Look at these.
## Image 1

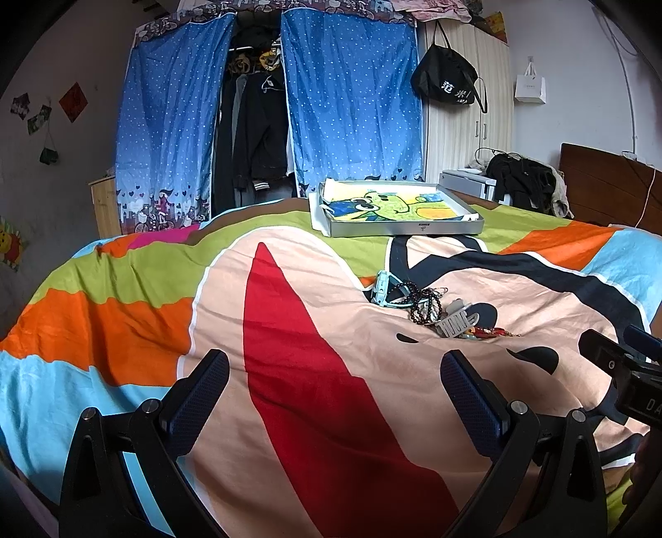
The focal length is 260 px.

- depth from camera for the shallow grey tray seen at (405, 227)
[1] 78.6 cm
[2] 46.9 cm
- [2] 46.9 cm
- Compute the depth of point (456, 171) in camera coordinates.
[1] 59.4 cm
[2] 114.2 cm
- [2] 114.2 cm
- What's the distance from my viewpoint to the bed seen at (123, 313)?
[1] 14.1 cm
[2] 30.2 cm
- [2] 30.2 cm
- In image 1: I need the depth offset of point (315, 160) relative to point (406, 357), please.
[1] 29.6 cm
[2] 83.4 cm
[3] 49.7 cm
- [2] 83.4 cm
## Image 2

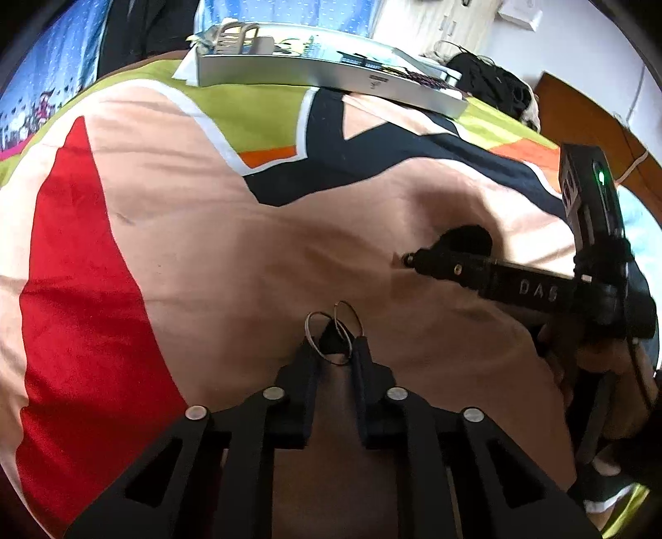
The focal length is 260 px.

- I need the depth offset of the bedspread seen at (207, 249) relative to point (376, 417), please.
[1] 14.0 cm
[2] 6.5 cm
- [2] 6.5 cm
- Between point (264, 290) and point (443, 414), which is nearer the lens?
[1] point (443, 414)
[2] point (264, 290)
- [1] point (443, 414)
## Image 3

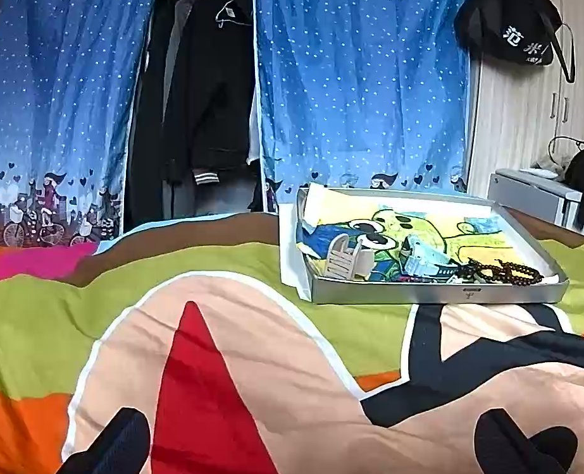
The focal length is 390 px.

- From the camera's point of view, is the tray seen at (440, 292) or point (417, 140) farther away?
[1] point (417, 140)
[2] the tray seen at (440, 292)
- [1] point (417, 140)
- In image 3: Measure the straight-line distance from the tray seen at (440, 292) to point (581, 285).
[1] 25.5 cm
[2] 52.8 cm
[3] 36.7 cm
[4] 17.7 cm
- [1] 25.5 cm
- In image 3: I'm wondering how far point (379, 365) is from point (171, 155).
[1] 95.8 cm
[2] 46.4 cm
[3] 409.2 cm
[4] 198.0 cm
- [1] 95.8 cm
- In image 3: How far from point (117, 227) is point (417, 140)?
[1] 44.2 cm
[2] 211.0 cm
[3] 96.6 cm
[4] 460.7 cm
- [3] 96.6 cm
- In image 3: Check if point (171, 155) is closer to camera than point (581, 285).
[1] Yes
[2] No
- [2] No
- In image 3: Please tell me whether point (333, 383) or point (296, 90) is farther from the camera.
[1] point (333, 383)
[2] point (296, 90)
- [2] point (296, 90)
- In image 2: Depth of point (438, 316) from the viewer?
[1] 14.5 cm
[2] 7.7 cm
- [1] 14.5 cm
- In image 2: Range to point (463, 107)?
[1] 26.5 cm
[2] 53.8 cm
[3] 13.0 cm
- [1] 26.5 cm
